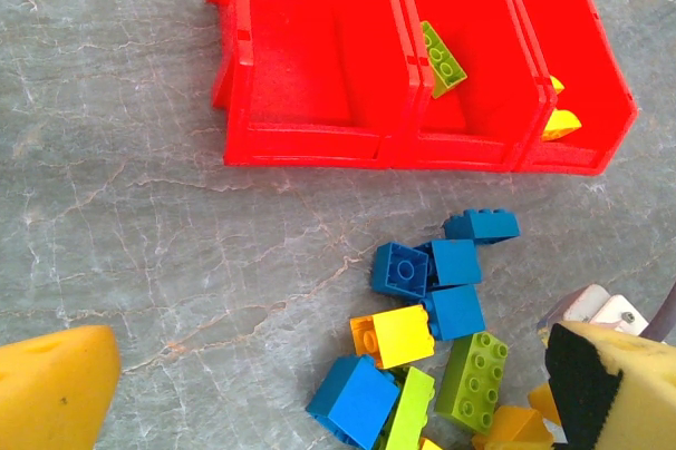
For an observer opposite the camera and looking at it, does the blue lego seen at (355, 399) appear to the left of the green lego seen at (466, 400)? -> no
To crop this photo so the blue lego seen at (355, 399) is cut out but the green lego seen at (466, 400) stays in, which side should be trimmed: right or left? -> left
